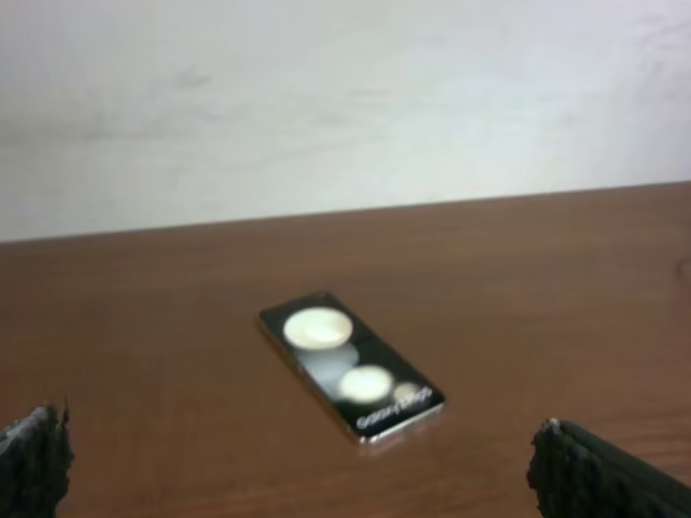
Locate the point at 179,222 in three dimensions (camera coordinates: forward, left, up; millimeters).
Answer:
(607, 206, 45)

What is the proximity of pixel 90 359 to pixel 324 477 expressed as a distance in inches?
8.62

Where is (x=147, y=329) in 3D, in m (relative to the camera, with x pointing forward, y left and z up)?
(0.425, 0.173, -0.061)

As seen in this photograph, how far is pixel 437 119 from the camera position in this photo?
0.61m

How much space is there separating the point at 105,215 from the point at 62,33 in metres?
0.20

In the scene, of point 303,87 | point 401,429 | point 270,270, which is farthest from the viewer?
point 303,87

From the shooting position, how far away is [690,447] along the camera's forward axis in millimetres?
315

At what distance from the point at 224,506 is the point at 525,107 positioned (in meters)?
0.55

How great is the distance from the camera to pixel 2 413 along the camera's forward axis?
13.14 inches

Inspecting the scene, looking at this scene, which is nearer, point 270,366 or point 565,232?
point 270,366

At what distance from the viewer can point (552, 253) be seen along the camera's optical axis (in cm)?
53.9

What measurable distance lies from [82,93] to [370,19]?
0.32 metres

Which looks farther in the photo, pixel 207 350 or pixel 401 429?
pixel 207 350

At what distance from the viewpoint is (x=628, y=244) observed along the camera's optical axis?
0.55m

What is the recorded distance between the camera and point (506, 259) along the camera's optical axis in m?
0.53

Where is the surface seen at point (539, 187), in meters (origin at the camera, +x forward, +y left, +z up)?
(0.677, -0.252, 0.094)

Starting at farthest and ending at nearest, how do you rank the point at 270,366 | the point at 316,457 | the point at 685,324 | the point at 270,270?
the point at 270,270, the point at 685,324, the point at 270,366, the point at 316,457

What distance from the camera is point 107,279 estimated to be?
1.634 ft

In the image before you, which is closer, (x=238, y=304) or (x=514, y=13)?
(x=238, y=304)

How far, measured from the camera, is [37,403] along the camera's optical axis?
1.131 feet

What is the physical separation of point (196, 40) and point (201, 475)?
1.408 feet

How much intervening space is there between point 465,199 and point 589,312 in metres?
0.26

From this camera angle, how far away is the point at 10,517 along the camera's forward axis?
0.246ft
